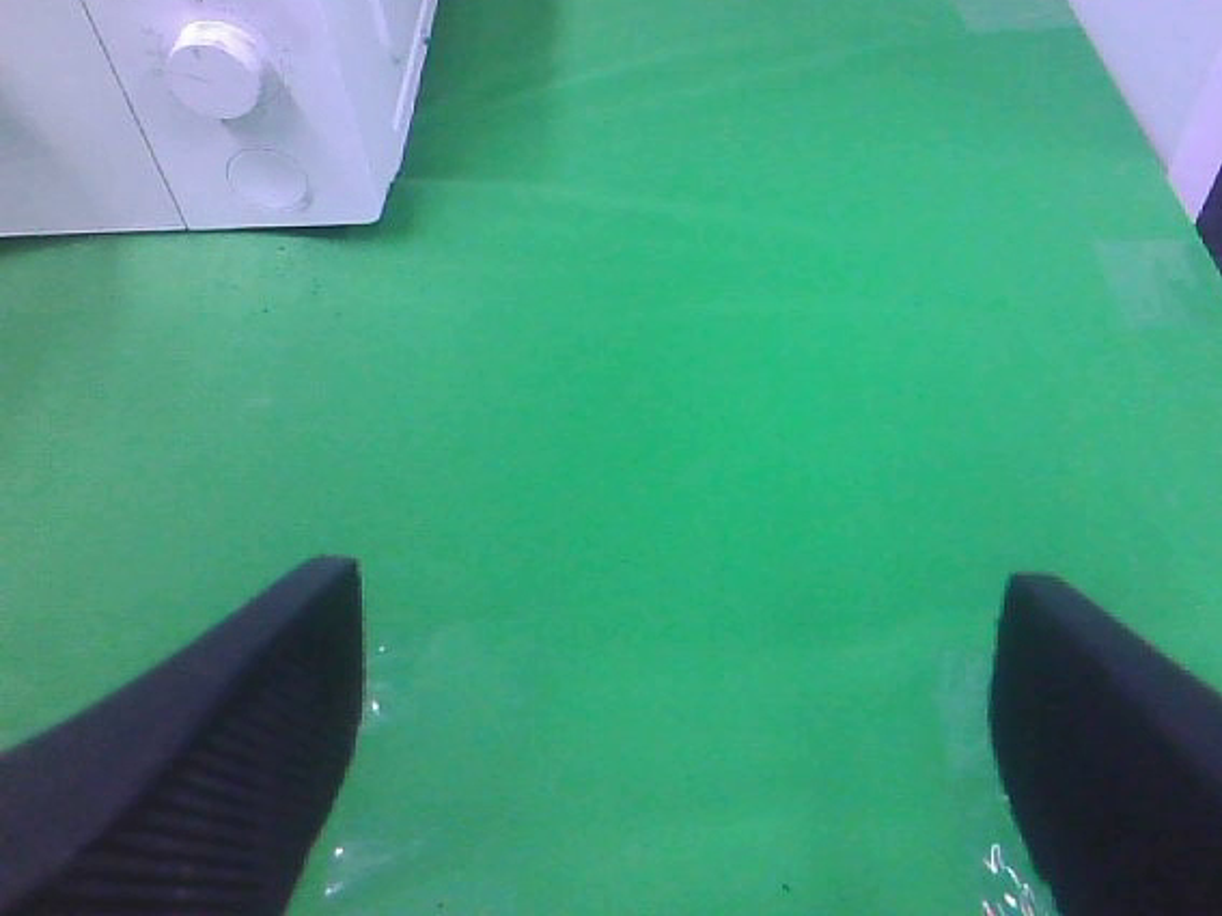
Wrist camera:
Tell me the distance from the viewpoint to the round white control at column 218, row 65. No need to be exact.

43 cm

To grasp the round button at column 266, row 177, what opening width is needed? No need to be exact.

3 cm

